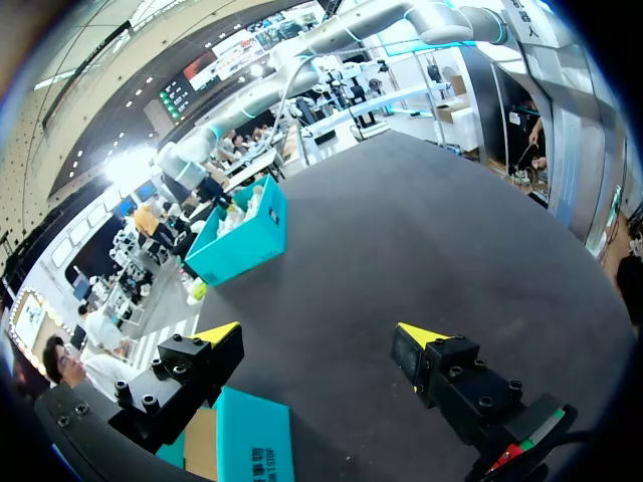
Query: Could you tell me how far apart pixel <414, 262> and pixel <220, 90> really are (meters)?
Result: 7.24 meters
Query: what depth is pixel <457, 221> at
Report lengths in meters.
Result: 0.39 meters
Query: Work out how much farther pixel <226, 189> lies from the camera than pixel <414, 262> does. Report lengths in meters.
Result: 1.75 meters
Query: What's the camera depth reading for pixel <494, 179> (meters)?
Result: 0.40 meters
